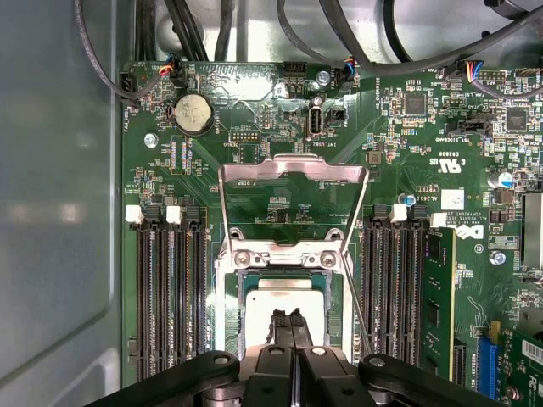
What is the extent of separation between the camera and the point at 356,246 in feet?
0.611

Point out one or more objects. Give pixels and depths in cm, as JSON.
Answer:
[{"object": "green expansion card", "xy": [440, 314], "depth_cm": 16.5}, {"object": "cpu cover", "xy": [293, 166], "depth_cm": 13.3}]

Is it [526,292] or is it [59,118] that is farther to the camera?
[526,292]

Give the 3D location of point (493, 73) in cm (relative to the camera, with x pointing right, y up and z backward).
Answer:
(12.6, 7.7, -18.7)

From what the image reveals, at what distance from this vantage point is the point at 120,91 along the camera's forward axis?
163 millimetres

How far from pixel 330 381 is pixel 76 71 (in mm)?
154

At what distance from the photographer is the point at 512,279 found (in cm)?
18.9

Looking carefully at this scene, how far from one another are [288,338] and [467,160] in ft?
0.465

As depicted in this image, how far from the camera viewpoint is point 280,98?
0.186m

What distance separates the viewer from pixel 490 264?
189mm

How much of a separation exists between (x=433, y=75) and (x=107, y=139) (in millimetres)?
180

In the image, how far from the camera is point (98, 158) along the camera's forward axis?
16.4 centimetres

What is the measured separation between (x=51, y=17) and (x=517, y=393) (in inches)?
10.36

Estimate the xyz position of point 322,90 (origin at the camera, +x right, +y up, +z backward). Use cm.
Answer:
(2.9, 6.6, -18.6)

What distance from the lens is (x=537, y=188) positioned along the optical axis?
0.618ft

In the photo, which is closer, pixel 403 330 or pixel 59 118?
pixel 59 118

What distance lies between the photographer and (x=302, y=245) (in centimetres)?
17.6
